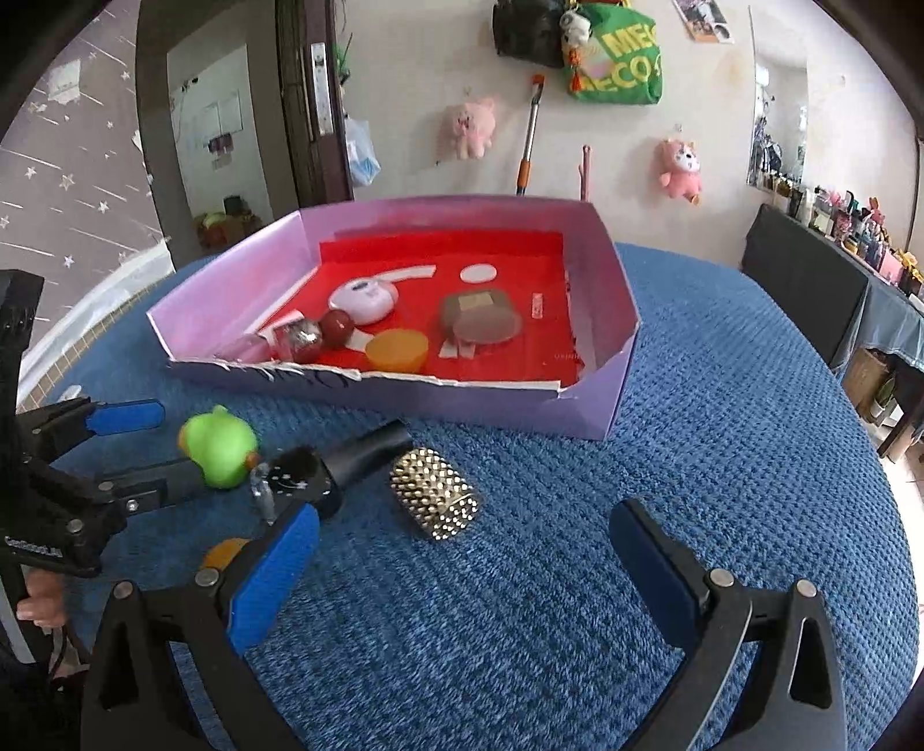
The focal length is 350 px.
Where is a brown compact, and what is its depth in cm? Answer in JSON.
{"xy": [480, 318], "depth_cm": 21.4}
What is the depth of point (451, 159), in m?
1.08
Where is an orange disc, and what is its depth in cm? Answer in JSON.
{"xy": [397, 350], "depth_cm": 19.9}
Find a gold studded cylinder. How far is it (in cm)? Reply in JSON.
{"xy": [435, 501], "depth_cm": 12.5}
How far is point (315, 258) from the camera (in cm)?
36.7
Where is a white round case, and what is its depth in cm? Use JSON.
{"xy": [362, 301], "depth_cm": 24.0}
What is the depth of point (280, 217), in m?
1.33
